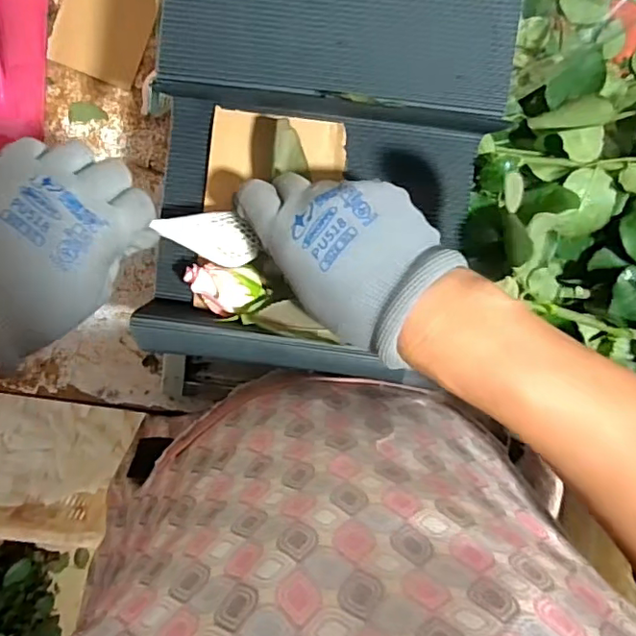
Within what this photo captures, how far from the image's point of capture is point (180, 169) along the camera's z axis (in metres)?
0.367

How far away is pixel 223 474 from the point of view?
1.041 ft

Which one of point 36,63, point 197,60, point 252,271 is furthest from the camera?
point 36,63

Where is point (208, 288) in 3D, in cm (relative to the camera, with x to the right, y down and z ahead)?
(-7.2, -2.1, 35.7)

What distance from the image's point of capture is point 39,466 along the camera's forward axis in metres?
1.090

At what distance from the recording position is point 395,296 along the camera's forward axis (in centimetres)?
29.2

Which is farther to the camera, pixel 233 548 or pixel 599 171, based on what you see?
pixel 599 171

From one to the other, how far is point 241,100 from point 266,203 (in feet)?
0.280

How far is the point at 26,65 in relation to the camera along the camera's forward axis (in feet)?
1.411

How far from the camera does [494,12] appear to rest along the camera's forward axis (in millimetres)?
319

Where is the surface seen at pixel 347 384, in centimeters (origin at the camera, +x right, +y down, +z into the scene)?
(1.7, 4.2, 39.5)

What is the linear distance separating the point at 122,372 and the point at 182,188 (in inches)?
9.05

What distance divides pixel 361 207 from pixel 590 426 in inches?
5.80

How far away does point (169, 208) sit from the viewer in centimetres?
37.2

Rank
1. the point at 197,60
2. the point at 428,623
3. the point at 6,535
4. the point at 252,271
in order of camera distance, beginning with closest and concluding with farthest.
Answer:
the point at 428,623 < the point at 197,60 < the point at 252,271 < the point at 6,535

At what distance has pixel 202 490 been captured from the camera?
0.315m

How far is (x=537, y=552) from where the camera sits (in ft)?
0.877

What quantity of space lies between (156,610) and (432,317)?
0.585ft

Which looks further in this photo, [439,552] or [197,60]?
[197,60]

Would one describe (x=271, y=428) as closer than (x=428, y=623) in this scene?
No

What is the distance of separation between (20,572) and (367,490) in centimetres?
127.7

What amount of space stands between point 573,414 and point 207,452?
204mm

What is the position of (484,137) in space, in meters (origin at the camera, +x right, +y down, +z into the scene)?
(0.110, -0.123, 0.378)
